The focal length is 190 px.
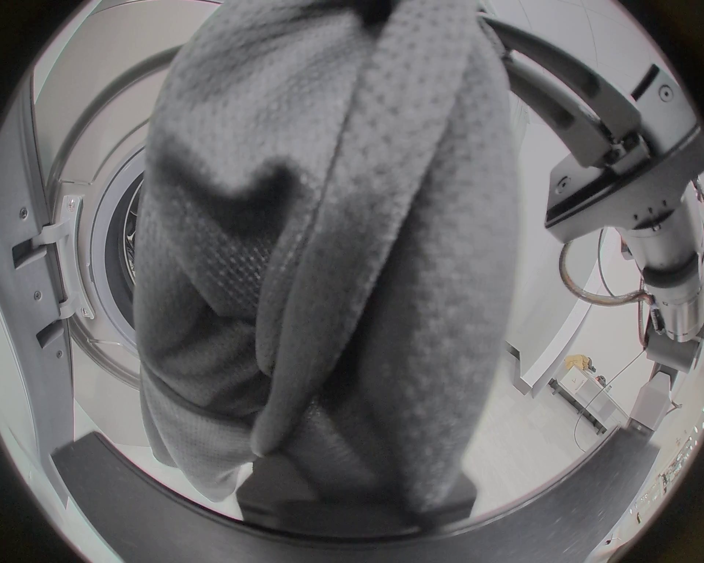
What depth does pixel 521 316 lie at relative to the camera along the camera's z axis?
175.8cm
